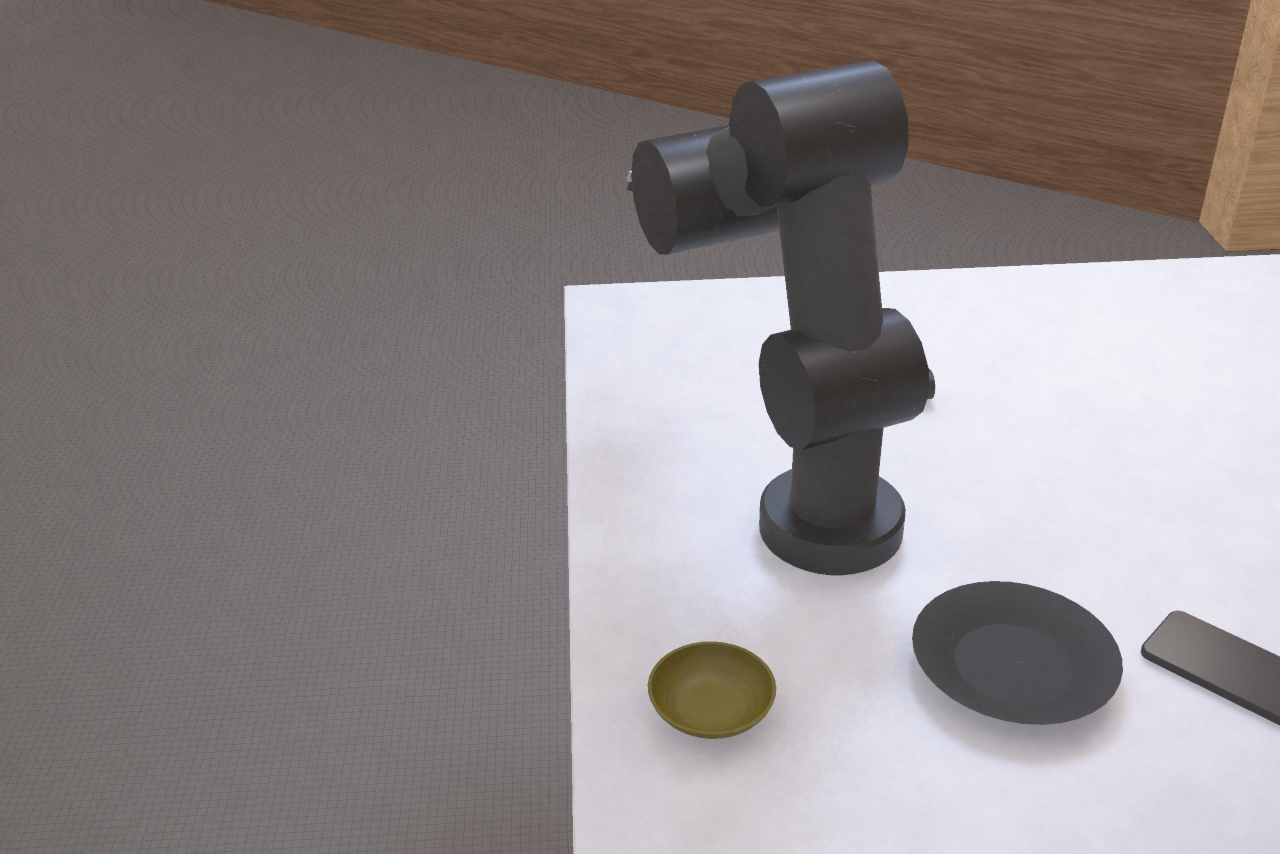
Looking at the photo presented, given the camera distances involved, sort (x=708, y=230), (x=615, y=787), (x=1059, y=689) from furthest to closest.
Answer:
1. (x=708, y=230)
2. (x=1059, y=689)
3. (x=615, y=787)

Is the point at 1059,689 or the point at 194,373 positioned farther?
the point at 194,373

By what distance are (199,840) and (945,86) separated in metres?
2.624

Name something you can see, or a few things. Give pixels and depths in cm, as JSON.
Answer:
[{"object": "plate", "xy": [1017, 652], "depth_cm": 113.3}]

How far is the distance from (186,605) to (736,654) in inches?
53.79

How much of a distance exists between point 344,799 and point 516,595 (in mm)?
468

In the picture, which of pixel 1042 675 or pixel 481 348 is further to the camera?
pixel 481 348

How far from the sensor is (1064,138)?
3.376 metres

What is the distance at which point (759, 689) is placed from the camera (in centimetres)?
109.3

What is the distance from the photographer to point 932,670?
3.601 feet

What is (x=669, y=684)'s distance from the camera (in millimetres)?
1102

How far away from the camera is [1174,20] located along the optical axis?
10.142ft

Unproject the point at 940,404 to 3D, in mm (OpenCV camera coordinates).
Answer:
(328, -25, 1456)

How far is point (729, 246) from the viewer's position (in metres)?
3.234

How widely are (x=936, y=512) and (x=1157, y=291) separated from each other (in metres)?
0.560

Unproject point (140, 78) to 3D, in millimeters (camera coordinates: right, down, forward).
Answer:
(-1612, -1125, 4310)

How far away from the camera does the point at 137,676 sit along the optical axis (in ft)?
6.770

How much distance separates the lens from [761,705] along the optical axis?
107.8 centimetres
